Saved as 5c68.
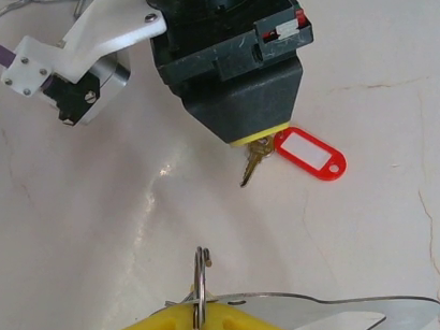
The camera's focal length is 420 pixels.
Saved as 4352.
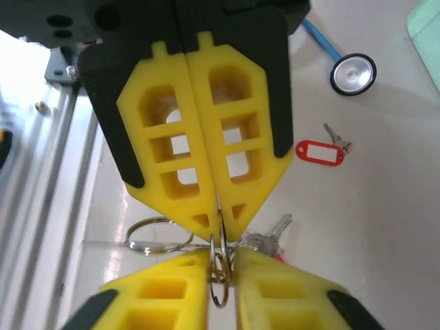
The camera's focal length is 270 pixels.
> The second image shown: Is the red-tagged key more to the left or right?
right
